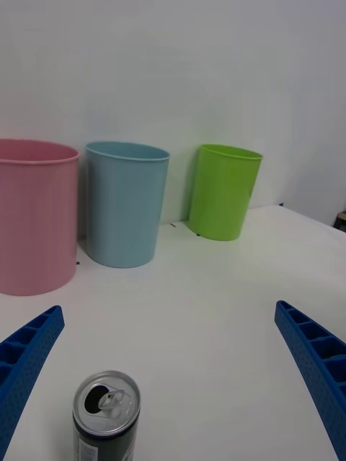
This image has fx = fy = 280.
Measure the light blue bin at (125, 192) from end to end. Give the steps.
True size ~ 26.7 cm
Edge pixels: (127, 142), (127, 267)
Apparent size = 267 - 142 = 125 px
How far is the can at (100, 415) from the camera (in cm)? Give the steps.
True size ~ 4.8 cm
Edge pixels: (73, 415), (138, 415)
Apparent size = 138 - 73 = 65 px
Distance from the camera = focal length * true size / apparent size = 280 * 4.8 / 65 = 20.7 cm
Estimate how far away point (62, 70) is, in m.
0.488
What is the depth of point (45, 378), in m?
0.333
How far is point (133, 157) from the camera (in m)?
0.623
